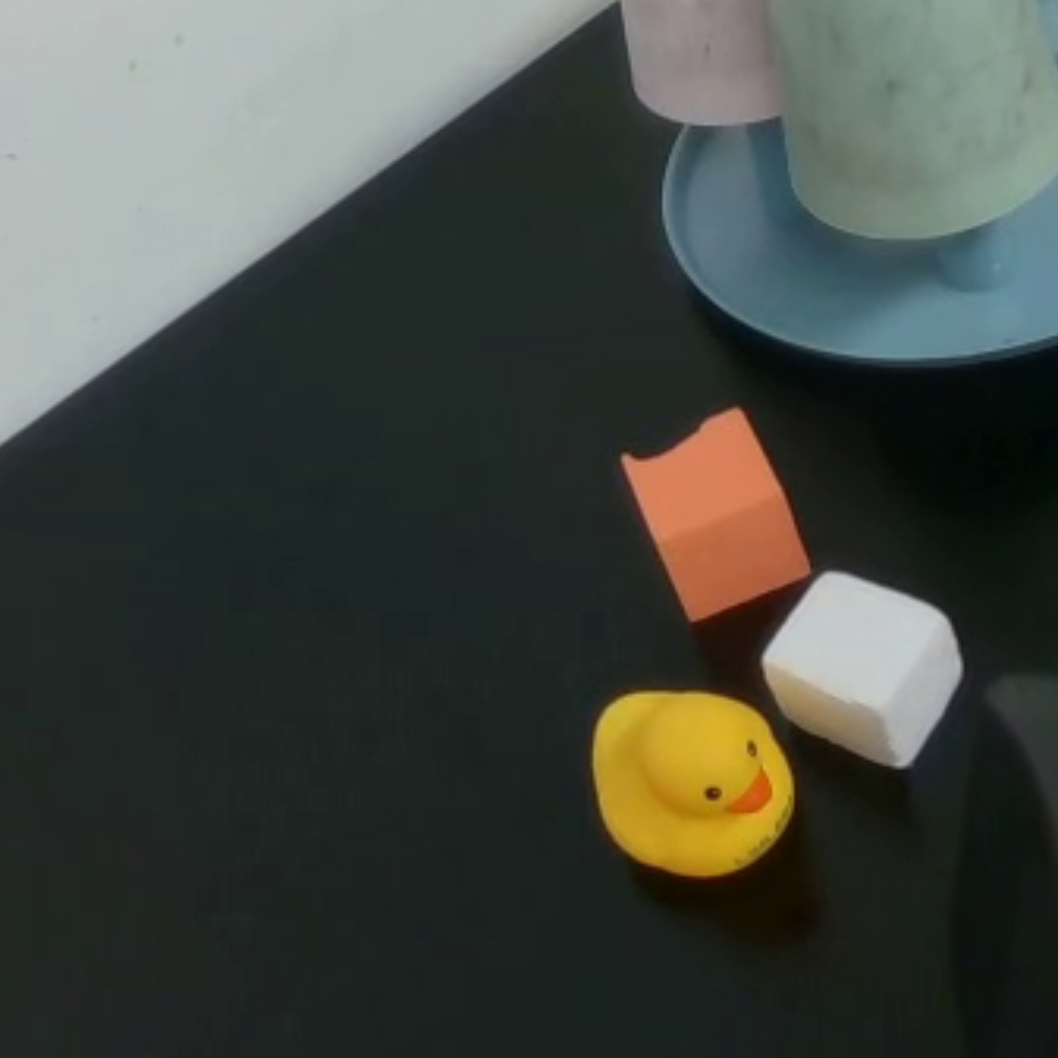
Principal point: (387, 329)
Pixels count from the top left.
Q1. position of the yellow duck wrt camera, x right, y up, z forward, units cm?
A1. (6.9, -10.4, 42.7)

